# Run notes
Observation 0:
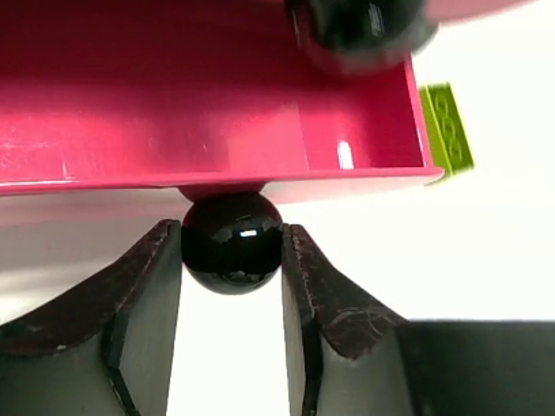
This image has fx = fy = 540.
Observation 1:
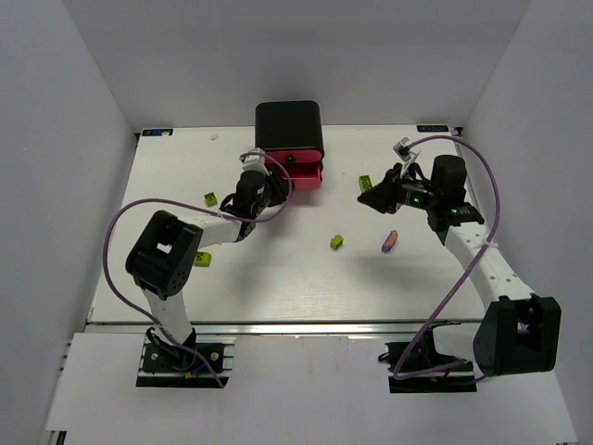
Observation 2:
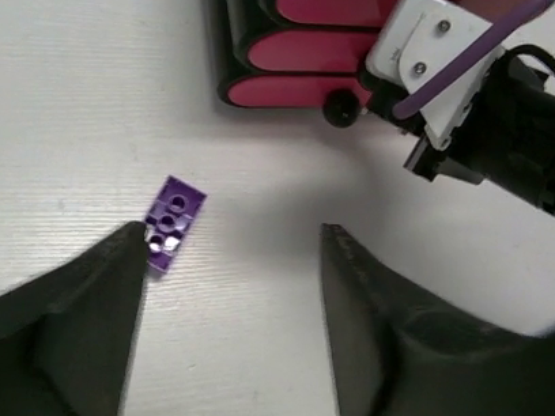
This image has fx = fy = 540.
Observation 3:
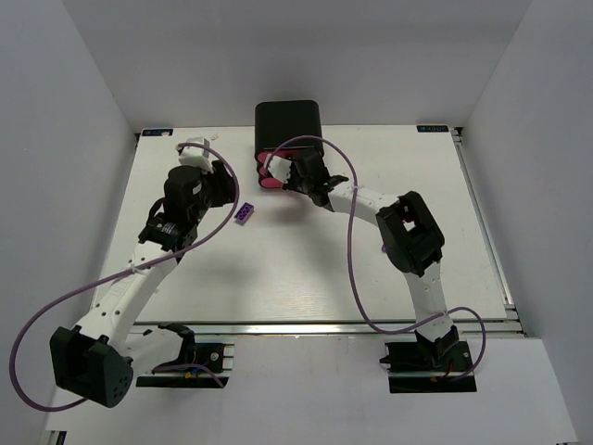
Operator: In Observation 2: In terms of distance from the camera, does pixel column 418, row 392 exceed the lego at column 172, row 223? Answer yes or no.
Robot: No.
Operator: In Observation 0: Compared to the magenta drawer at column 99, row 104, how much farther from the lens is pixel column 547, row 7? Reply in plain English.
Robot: Roughly 16.2 inches farther from the camera.
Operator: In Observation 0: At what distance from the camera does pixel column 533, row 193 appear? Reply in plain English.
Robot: About 18.5 inches.
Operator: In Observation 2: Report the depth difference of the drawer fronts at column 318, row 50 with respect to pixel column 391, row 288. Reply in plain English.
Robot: The gap is 10.0 inches.
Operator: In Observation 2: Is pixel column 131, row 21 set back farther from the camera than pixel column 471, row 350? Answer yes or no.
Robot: Yes.
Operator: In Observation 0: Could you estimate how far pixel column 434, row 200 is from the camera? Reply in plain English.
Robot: Approximately 14.9 inches.
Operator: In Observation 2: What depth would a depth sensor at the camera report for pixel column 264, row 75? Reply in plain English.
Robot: About 14.9 inches from the camera.
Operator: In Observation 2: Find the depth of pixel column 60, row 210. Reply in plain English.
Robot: The depth is 14.5 inches.
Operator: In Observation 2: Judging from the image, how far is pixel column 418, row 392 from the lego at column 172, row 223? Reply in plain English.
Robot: Close to 12.8 inches.
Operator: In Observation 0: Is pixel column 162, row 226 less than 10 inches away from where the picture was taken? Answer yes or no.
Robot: Yes.
